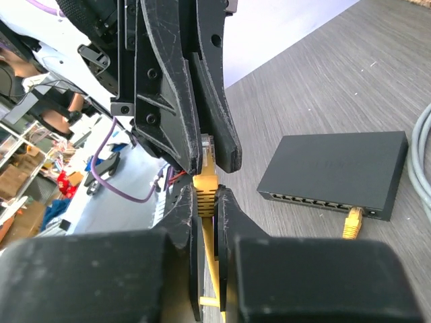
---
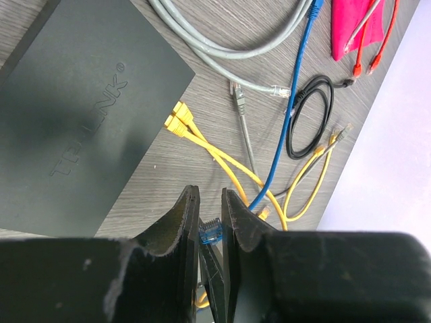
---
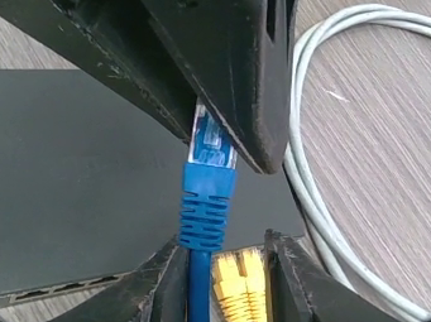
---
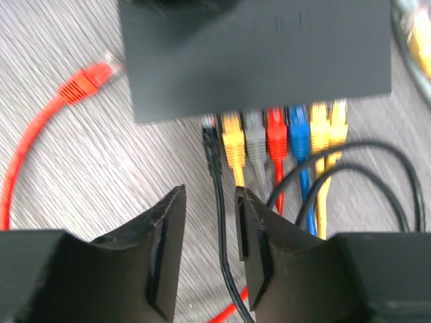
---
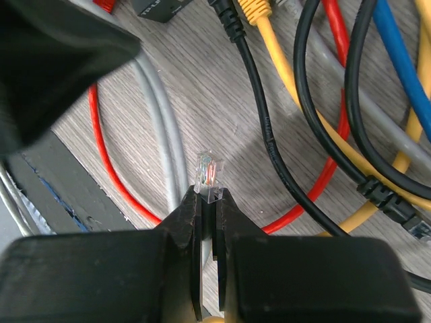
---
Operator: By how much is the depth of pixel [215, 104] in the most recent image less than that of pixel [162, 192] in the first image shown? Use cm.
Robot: 39.8cm.
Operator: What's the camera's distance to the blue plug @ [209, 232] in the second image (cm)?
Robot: 14.3cm.
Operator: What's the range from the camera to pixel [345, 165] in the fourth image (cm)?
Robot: 18.3cm.
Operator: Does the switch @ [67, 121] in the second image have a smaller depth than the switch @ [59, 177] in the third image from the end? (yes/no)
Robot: Yes.
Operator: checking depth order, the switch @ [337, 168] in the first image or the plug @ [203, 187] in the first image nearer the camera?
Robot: The plug.
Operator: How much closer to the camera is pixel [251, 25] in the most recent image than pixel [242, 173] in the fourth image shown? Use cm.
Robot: 2.9cm.
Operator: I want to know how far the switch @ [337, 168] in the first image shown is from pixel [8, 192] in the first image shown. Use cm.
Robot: 392.7cm.
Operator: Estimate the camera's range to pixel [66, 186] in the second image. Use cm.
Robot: 17.4cm.
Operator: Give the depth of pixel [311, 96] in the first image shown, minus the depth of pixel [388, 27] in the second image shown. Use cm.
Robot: -8.4cm.
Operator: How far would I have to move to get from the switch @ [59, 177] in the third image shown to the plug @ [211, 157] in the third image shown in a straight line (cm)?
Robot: 10.3cm.
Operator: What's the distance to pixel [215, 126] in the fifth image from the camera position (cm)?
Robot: 17.0cm.
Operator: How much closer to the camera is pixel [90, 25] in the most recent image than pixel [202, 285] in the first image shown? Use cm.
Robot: 25.4cm.
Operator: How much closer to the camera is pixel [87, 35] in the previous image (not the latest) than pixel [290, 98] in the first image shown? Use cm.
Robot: 32.8cm.
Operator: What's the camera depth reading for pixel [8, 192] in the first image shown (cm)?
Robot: 316.1cm.
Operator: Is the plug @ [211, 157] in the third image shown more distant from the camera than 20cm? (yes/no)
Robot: No.
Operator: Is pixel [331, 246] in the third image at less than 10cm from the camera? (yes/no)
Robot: No.
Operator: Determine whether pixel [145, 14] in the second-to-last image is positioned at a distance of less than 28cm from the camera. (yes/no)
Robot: Yes.
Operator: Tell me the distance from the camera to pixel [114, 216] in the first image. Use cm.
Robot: 64.0cm.
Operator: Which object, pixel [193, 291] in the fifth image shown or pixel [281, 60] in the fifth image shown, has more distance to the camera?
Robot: Pixel [281, 60] in the fifth image shown.
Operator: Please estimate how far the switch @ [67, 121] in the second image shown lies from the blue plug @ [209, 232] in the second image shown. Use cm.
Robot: 10.8cm.
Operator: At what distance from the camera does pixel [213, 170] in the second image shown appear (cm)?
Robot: 31.7cm.
